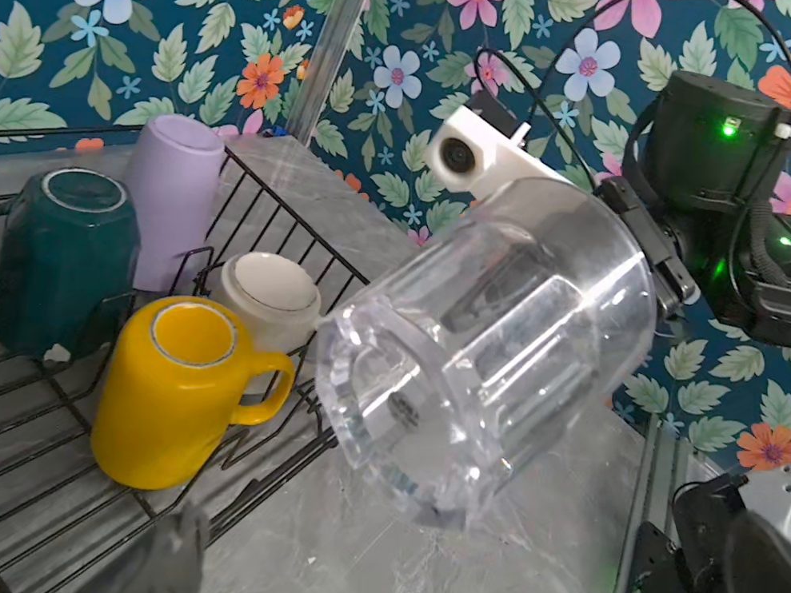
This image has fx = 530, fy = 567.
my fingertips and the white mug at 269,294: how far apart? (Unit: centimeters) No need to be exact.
36cm

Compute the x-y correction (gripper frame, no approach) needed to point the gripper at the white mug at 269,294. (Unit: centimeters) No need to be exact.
15cm to the left, then 14cm down

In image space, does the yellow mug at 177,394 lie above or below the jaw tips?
above

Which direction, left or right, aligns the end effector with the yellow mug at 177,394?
left

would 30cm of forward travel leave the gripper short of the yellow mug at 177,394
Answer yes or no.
no

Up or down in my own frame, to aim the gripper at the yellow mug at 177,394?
down

